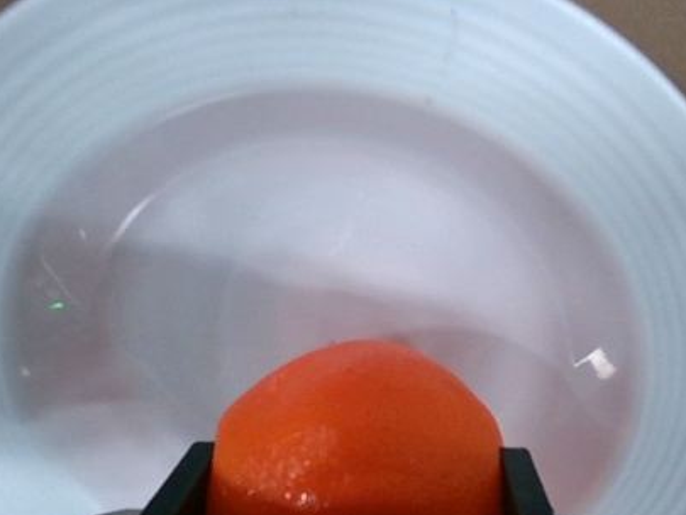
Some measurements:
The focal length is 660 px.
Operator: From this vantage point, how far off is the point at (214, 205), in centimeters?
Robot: The camera is 16.8cm from the point at (214, 205).
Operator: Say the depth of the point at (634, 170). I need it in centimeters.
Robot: I'd say 14.6cm.
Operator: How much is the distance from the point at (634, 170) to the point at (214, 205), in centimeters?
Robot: Roughly 10.2cm in a straight line.
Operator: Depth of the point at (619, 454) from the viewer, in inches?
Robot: Depth: 7.2in.
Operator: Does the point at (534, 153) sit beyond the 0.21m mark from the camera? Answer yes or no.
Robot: no
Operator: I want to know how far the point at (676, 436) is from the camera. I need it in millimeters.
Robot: The depth is 173mm.
